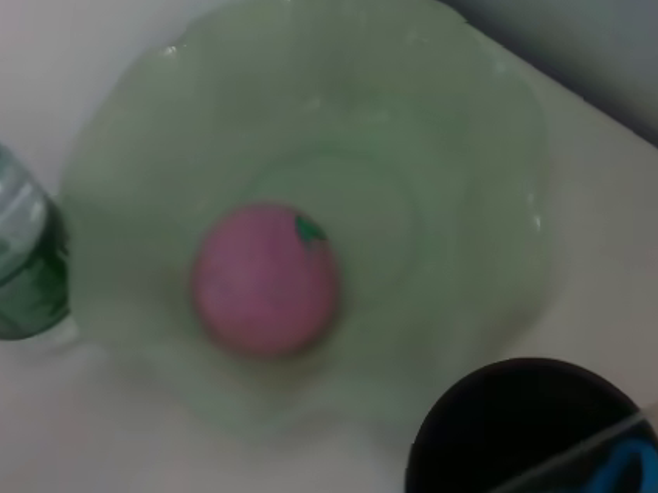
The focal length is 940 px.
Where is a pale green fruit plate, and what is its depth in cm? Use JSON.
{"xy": [345, 104], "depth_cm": 48.3}
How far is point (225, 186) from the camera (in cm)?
46.7
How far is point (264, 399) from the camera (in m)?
0.383
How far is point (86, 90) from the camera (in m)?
0.514
